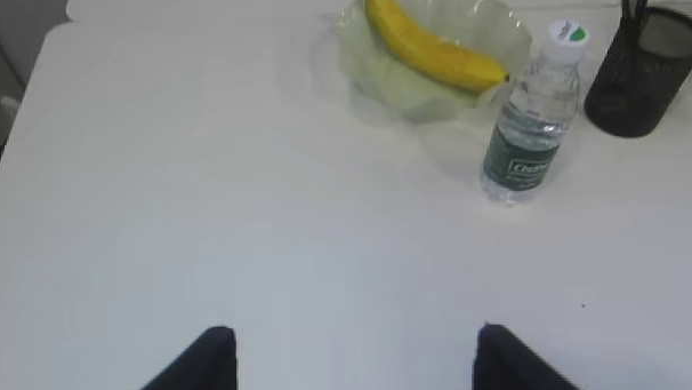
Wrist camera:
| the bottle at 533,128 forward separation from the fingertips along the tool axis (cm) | 36.6 |
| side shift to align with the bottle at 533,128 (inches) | 6.0 to the right |
